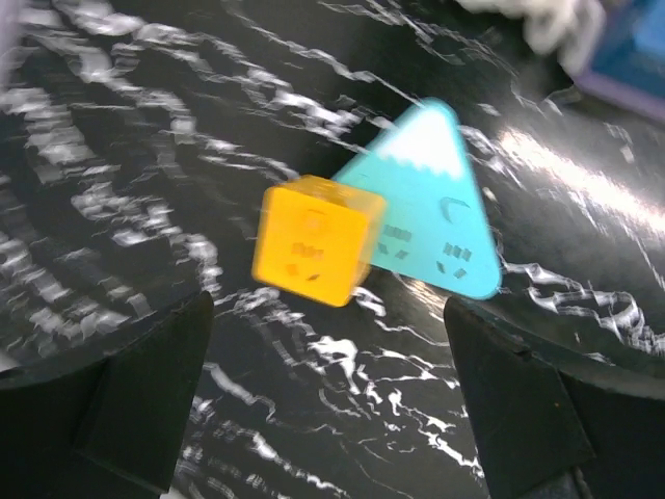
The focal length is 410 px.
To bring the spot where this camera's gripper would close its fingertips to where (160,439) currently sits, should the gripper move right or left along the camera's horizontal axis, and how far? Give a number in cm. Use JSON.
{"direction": "left", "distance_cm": 4.4}

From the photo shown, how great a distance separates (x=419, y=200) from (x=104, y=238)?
302mm

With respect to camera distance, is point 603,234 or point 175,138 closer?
point 603,234

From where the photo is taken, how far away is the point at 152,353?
0.100 m

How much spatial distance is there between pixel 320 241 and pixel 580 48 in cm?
19.5

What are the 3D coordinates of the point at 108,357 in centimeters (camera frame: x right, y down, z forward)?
(-4.8, 2.2, 8.5)

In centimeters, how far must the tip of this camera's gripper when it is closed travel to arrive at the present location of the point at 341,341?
20.0

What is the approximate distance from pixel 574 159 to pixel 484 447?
0.239 meters

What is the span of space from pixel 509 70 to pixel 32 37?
16.51 inches

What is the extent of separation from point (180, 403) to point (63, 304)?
14.78 inches

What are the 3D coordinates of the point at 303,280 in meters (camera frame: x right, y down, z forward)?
(-0.018, 0.016, 0.242)

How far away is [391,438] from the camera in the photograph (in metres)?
0.344

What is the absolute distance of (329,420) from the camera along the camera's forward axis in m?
0.356

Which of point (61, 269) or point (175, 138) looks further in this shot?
point (61, 269)

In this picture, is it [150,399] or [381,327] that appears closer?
[150,399]

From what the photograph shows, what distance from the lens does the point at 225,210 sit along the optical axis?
35.0cm

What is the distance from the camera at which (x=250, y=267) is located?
352mm

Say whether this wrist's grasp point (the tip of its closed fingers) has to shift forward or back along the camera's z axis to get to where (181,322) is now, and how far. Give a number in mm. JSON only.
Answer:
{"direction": "back", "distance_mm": 31}

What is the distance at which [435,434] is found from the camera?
1.094 feet

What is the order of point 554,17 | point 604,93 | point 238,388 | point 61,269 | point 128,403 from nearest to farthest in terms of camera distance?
point 128,403 → point 554,17 → point 604,93 → point 238,388 → point 61,269

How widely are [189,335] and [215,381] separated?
280mm

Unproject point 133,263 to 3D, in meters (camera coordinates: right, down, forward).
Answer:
(-0.191, 0.010, 0.383)

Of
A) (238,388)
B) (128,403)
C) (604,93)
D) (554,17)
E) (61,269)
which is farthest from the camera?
(61,269)

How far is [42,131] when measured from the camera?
0.387 metres

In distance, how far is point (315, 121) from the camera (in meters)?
0.319

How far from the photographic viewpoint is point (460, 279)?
0.278 meters

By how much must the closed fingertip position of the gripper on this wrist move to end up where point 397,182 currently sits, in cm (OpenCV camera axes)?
(4.4, -6.7, 12.2)
